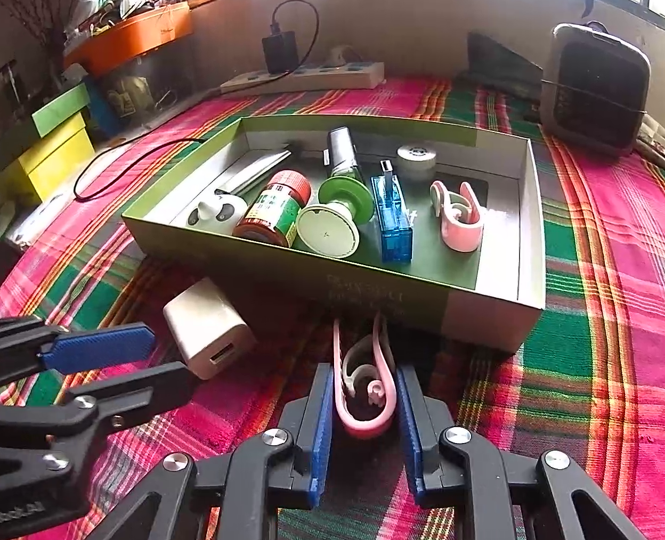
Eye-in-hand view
Let me know how far beyond the surface at (98, 441) the surface at (470, 410) sits along the viewing direction. -> 4.3cm
Depth of the pink clip @ (363, 403) from the viewer? -> 11.3cm
Tell me the distance from the viewpoint to the plaid cloth @ (630, 360). -> 10.7cm
How far is the surface at (225, 157) from me, looking through this camera? -> 26.5cm
Distance of the green box @ (470, 307) relative to the plaid cloth @ (630, 360)? -> 9.9cm
